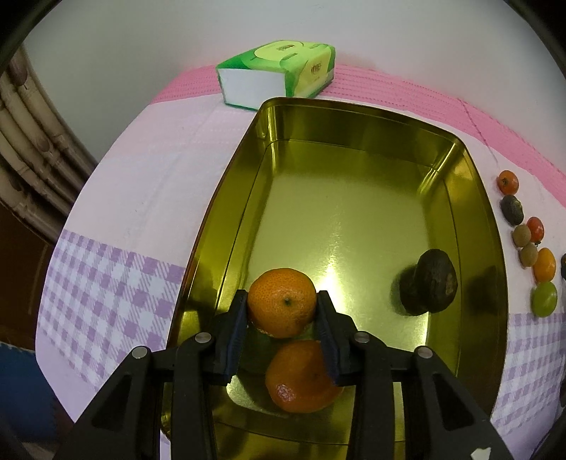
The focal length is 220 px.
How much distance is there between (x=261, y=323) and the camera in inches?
3.99

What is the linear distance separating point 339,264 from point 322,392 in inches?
3.18

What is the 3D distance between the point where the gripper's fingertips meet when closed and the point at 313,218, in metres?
0.06

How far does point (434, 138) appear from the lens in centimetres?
14.3

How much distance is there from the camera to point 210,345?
0.07 m

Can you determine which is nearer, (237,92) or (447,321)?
(447,321)

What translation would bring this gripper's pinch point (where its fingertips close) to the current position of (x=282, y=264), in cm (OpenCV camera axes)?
(0.0, -1.9, 1.0)

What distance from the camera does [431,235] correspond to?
143mm

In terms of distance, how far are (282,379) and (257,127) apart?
0.534 feet

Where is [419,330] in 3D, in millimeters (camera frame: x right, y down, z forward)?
(91, 60, 115)

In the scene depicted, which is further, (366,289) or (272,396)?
(366,289)

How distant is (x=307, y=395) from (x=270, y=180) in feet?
0.49

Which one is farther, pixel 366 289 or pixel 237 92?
pixel 237 92

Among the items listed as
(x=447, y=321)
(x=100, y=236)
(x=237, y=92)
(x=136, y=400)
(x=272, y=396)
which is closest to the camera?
(x=136, y=400)

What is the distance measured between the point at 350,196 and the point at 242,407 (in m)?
0.17

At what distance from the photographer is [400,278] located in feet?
0.43

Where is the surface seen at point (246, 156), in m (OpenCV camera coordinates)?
(-0.024, -0.058, 0.141)

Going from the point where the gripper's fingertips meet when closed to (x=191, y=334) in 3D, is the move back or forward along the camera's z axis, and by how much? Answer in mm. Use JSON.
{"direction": "back", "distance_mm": 34}

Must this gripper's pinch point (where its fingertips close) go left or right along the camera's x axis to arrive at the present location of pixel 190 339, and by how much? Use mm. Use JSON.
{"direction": "left", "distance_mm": 35}

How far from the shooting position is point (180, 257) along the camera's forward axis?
148 millimetres

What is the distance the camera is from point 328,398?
80 mm

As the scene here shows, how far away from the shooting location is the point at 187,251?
5.89 inches

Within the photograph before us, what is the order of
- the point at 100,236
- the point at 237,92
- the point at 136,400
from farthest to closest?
1. the point at 237,92
2. the point at 100,236
3. the point at 136,400

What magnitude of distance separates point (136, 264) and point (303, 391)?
0.15 meters

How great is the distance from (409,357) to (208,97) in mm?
350

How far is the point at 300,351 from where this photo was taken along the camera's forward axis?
0.09m

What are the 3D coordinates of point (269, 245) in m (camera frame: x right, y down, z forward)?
(-0.008, 0.003, 0.146)
